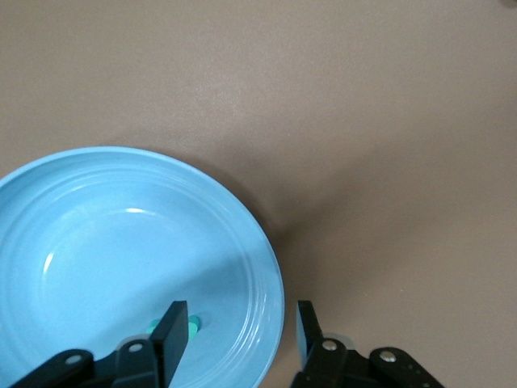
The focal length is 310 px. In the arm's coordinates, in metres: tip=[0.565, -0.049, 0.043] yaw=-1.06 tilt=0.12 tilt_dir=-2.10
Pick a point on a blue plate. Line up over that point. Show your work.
Blue plate: at (97, 242)
Spot straight below the gripper: (241, 281)
Gap right in the picture ≈ -0.090 m
Gap up in the picture ≈ 0.029 m
Picture right, in the arm's axes = (cos(yaw), sin(yaw)) = (cos(-1.06), sin(-1.06)) = (0.489, -0.872)
Picture up, in the arm's axes = (-sin(yaw), cos(yaw)) = (0.872, 0.489)
Move = gap right × picture right + gap up × picture up = -0.090 × (0.489, -0.872) + 0.029 × (0.872, 0.489) = (-0.019, 0.093) m
New position = tip + move = (0.565, -0.049) + (-0.019, 0.093) = (0.546, 0.044) m
Distance to move = √((-0.019)² + 0.093²) = 0.095 m
Lined up already (within 0.02 m)? 0.095 ≥ 0.02, so no
